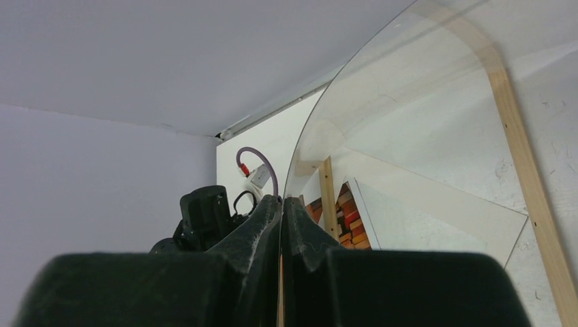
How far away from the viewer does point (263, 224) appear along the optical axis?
0.10 m

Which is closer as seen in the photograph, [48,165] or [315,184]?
[315,184]

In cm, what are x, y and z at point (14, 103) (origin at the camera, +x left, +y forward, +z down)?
(64.4, 69.2, -14.0)

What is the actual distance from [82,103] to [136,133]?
0.17 metres

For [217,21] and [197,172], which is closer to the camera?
[217,21]

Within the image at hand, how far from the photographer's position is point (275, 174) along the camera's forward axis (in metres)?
0.73

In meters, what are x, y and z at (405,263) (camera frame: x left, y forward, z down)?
(-0.013, 0.033, 0.011)

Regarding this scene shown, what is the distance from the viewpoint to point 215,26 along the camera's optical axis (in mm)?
484

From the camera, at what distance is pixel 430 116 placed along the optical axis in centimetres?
45.4

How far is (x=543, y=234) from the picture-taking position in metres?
0.33

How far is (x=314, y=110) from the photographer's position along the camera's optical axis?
64.0cm

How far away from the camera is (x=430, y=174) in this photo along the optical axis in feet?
1.46

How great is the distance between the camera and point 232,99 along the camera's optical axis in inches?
29.74

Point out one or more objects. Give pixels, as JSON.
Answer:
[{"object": "clear sheet", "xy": [408, 102]}]

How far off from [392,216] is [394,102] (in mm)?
193

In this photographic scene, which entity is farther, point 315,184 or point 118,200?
point 118,200

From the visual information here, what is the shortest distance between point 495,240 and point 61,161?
911 mm

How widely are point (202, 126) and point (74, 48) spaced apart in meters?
0.44
